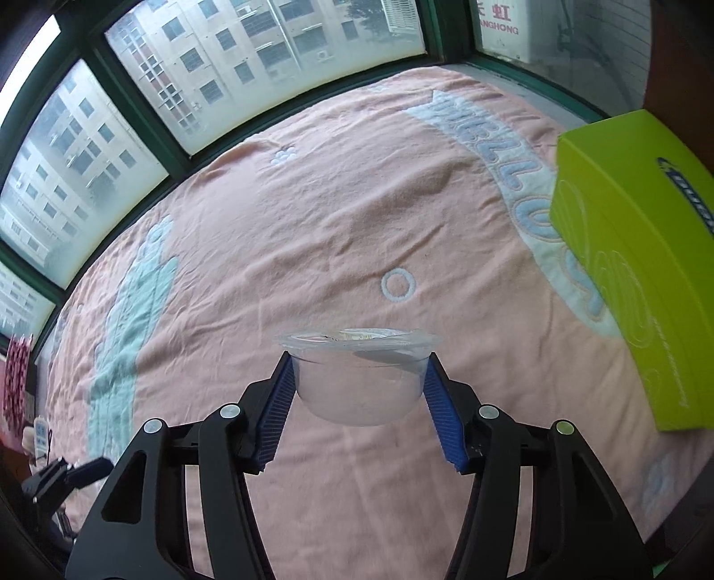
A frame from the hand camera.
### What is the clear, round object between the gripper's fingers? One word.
Bowl

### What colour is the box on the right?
Lime green

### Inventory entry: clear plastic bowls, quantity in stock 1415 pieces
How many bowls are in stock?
1415 pieces

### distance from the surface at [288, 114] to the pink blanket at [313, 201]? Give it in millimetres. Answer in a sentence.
It's about 293 mm.

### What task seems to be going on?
The gripper is picking up or moving a clear plastic container.

